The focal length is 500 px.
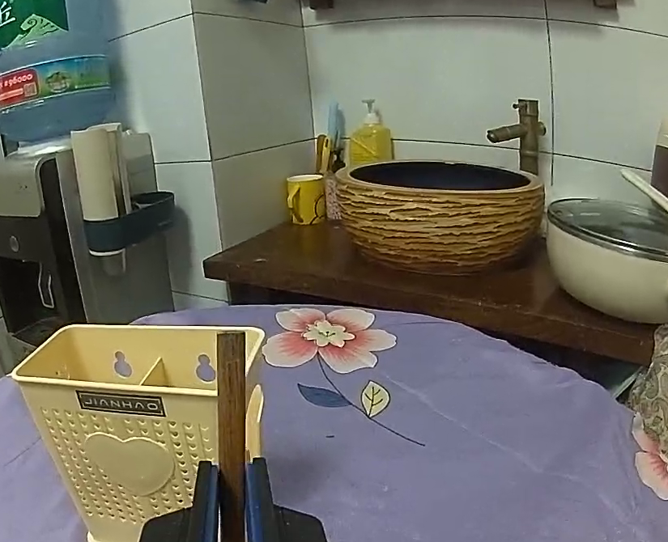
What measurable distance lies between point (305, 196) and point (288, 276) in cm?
32.5

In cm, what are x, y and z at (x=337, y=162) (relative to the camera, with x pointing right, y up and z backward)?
(1.3, 25.3, -114.6)

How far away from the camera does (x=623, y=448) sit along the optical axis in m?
0.370

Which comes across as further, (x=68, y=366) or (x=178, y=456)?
(x=68, y=366)

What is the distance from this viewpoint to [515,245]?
789 mm

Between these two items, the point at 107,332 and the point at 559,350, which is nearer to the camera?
the point at 107,332

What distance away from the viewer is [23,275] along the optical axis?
0.935 m

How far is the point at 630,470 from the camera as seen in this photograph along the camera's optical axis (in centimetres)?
34.6

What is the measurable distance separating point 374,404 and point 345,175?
1.668ft

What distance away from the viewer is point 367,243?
0.847 metres

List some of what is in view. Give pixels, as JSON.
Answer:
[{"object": "single brown chopstick", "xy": [231, 448]}]

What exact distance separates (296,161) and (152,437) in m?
1.020

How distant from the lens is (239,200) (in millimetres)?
1023

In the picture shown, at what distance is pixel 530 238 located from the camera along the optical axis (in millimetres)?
815

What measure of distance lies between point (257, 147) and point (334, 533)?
882mm

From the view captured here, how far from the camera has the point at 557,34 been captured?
915 mm

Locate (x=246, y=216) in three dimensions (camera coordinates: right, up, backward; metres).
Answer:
(-0.184, 0.118, -1.052)

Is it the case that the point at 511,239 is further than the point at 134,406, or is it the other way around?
the point at 511,239
